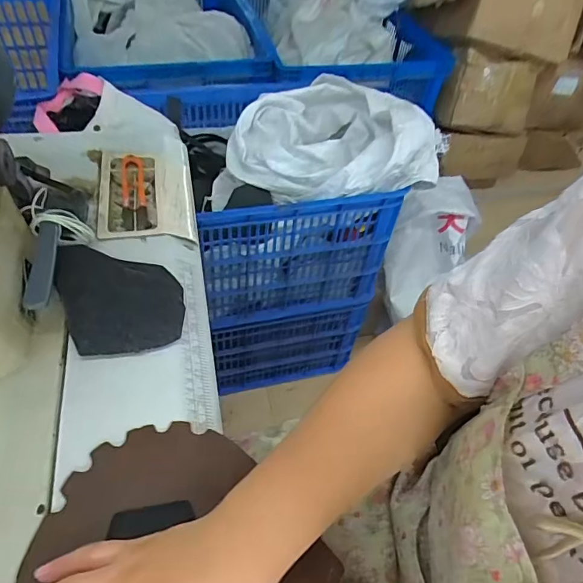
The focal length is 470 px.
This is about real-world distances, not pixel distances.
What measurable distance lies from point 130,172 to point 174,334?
0.246 metres

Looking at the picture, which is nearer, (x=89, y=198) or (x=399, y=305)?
(x=89, y=198)

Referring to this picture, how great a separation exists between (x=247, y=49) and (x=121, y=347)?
4.004 feet

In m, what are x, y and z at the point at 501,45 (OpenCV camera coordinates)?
(0.613, -0.718, 1.387)

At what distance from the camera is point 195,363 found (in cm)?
42.7

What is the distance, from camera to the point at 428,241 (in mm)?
1062

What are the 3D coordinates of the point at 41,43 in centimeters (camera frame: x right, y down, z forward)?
(-73.5, -72.8, 139.6)

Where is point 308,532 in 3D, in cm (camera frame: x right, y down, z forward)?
(1.0, 15.1, 29.8)

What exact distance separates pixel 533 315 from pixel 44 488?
34.6cm

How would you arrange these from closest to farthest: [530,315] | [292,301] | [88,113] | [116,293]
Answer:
1. [530,315]
2. [116,293]
3. [88,113]
4. [292,301]

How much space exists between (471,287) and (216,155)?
0.788 metres

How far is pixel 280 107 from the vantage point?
84.1cm

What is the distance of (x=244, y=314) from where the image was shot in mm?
954

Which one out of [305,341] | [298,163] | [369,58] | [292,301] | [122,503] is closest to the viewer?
[122,503]

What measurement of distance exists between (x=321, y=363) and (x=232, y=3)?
3.904 ft

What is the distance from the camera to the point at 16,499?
331 mm

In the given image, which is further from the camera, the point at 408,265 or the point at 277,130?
the point at 408,265

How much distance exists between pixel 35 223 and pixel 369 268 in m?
0.626

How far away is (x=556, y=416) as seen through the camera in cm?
23.7

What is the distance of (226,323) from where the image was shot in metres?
0.953

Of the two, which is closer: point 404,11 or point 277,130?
point 277,130

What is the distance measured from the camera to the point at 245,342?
1.024 meters

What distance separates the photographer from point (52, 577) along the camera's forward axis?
292mm
